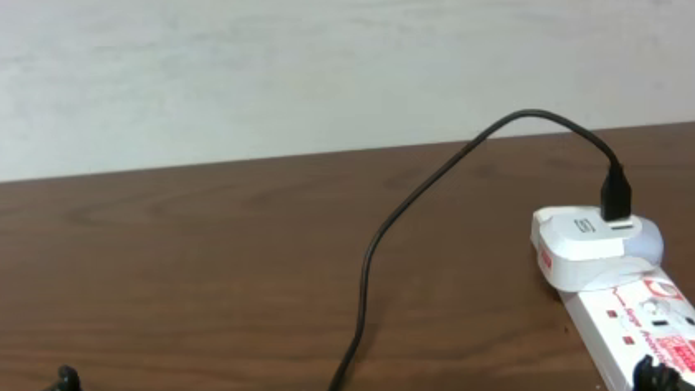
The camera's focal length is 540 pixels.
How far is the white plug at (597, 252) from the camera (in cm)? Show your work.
Real size ≈ 5.1 cm
Opposite edges: (597, 208), (597, 289)
Size in pixels = 289 - 208 = 81 px
Depth = focal length * real size / size in pixels = 540 * 5.1 / 81 = 34.0 cm
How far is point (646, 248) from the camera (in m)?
0.317
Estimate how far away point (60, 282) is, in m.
0.447
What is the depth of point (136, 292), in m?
0.423
